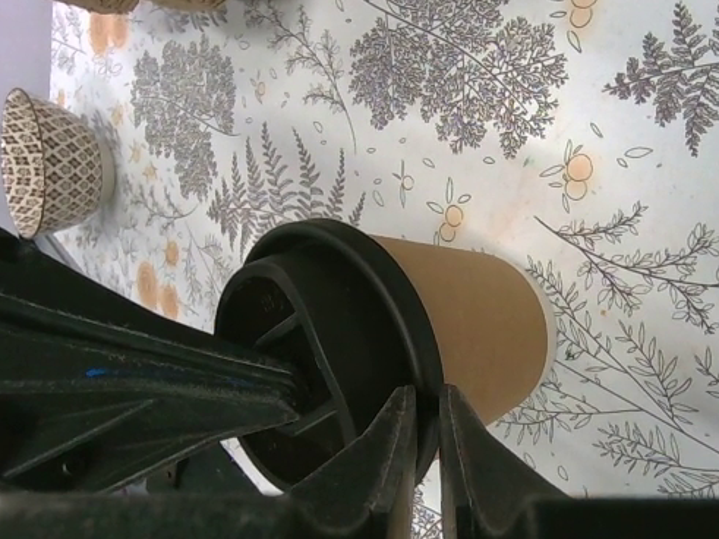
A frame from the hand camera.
Question: How far ahead of your fingertips is the cup at pixel x=57, y=169, counting only the way the gripper faces?
(A) 28.3 cm (B) 14.7 cm (C) 4.0 cm (D) 7.6 cm
Answer: A

Question: Looking at the image, is the cup at pixel x=57, y=169 situated on the gripper's left or right?
(A) right (B) left
Answer: B

